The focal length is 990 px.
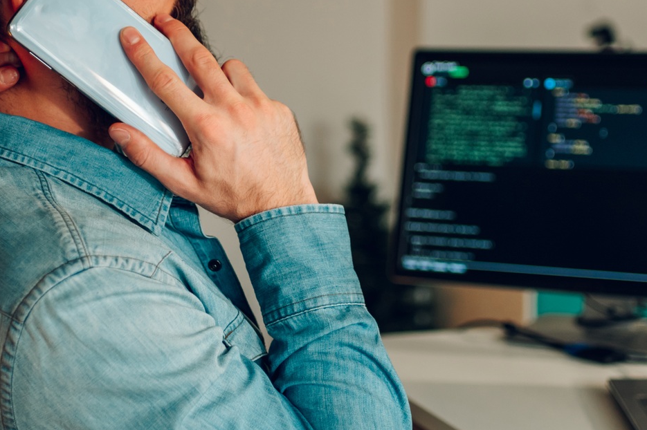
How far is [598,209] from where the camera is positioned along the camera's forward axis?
4.55 ft

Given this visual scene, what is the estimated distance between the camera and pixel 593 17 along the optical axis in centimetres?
332

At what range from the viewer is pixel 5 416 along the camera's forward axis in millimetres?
739

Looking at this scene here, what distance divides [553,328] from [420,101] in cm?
41

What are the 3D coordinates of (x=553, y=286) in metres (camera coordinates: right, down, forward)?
(0.33, 0.10, 1.40)

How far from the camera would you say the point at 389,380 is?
0.82 m

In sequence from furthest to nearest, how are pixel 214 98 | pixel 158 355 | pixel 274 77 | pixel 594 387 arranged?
pixel 274 77, pixel 594 387, pixel 214 98, pixel 158 355

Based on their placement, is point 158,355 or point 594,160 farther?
point 594,160

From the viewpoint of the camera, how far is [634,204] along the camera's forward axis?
1370mm

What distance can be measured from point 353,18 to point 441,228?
1.89 m

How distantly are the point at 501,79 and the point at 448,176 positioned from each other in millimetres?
164

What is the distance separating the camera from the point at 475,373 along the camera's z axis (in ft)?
4.43

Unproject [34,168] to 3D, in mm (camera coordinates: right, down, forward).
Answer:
(-237, -40, 838)

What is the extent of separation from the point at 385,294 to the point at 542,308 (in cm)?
53

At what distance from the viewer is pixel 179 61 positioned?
0.89 m

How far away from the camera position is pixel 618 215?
1376 mm

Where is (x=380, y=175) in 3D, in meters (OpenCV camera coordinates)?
(0.19, -0.13, 3.32)

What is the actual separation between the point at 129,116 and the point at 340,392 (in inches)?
11.6

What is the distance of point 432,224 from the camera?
148 cm

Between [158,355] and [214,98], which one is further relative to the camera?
[214,98]

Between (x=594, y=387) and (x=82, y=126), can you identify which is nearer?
(x=82, y=126)

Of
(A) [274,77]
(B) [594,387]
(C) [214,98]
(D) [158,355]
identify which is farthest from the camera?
(A) [274,77]

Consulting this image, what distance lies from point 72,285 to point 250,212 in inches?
7.0
